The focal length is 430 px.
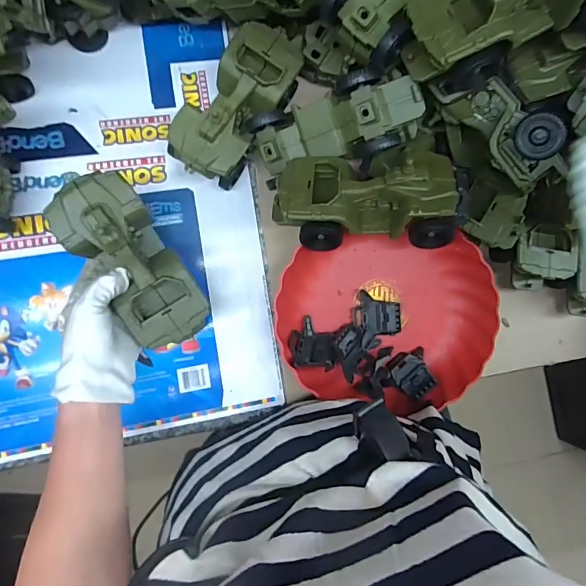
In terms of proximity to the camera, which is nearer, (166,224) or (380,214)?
(380,214)

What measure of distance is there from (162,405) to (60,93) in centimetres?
37.7

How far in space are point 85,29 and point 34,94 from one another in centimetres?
9.3

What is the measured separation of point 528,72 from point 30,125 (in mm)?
554

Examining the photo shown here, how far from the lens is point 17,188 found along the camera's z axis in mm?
491

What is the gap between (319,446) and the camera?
38.0cm

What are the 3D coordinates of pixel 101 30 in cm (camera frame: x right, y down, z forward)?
(-22.1, -30.5, 49.1)

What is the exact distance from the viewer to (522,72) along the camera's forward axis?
433mm

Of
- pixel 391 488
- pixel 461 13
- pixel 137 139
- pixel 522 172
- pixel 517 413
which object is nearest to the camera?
pixel 391 488

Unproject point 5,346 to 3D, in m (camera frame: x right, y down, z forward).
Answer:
(-0.311, 0.056, 0.494)

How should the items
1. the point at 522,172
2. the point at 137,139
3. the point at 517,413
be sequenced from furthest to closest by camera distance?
the point at 517,413
the point at 137,139
the point at 522,172

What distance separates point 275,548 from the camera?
0.272 m

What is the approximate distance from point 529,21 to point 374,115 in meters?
0.154

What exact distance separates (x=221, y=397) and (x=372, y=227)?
10.35 inches

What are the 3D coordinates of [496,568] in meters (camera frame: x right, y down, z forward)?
(0.097, 0.130, 0.210)

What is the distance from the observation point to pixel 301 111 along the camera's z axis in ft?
1.467

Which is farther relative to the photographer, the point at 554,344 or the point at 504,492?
the point at 504,492

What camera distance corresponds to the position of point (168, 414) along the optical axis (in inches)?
20.19

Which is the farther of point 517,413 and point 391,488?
point 517,413

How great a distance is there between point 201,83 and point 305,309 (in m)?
0.302

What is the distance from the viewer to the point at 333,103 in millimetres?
438

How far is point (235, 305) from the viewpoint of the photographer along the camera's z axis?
52.1 centimetres

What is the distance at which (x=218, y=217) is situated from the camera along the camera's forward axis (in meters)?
0.518
